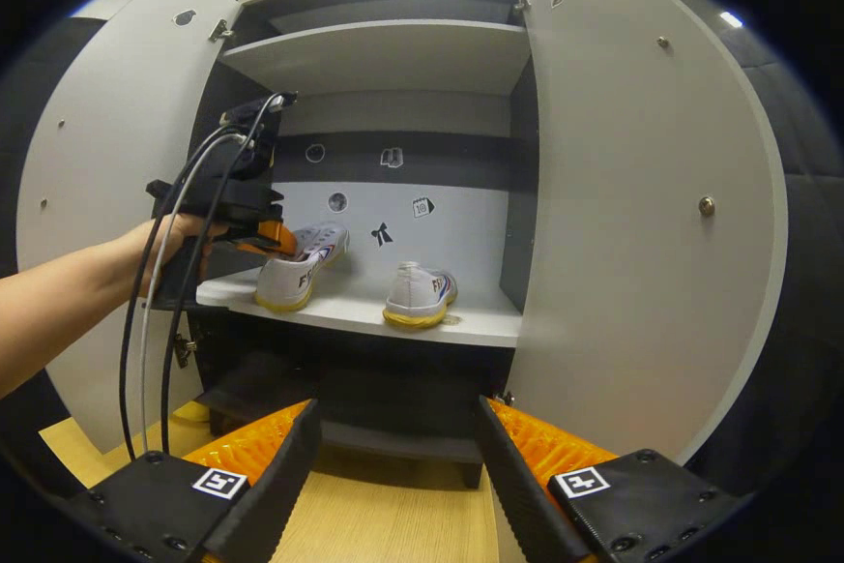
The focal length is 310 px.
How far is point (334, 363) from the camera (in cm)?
57.1
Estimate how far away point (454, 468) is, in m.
0.417
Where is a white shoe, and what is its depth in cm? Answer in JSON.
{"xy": [421, 294], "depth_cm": 32.1}
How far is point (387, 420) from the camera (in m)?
0.403
